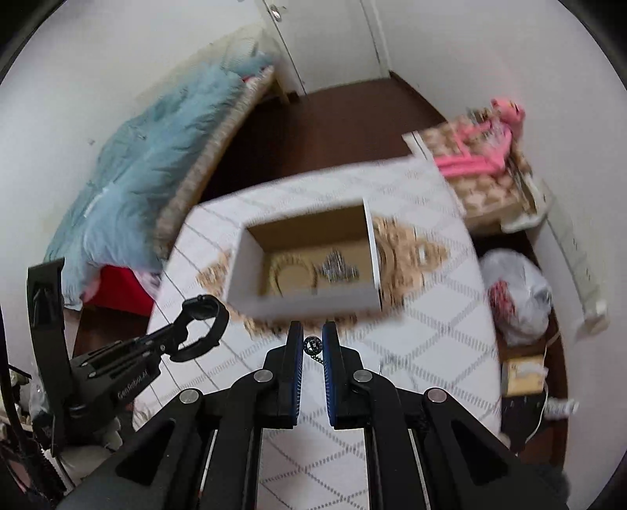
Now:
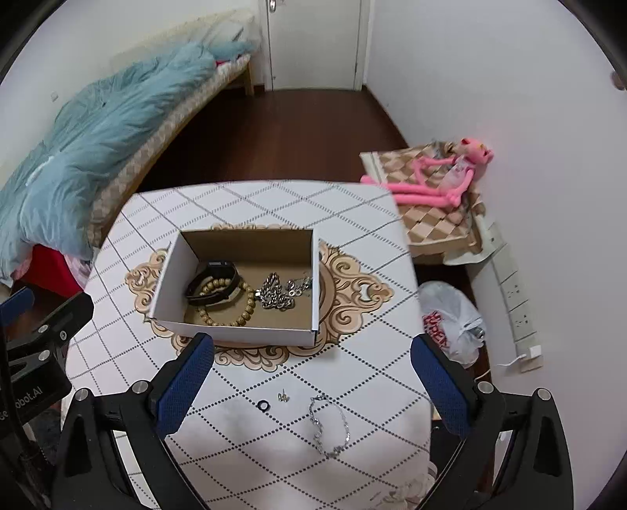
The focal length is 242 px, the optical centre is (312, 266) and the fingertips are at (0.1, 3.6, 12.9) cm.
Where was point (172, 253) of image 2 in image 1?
[239, 248]
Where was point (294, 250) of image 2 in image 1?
[351, 226]
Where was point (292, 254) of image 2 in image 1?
[350, 230]
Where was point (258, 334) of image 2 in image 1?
[326, 302]
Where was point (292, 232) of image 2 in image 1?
[348, 209]
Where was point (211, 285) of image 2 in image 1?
[278, 270]
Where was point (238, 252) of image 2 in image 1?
[299, 237]
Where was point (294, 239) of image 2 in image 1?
[350, 216]
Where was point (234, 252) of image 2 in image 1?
[296, 238]
